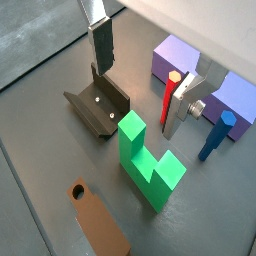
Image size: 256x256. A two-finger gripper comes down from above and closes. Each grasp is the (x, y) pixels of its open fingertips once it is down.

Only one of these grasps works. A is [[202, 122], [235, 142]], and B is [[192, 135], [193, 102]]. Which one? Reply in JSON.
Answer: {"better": "A", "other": "misses"}

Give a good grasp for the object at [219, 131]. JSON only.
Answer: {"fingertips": [[207, 121], [230, 143]]}

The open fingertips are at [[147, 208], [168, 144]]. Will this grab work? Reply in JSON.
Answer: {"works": true}

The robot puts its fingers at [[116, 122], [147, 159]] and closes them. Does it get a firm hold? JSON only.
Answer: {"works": true}

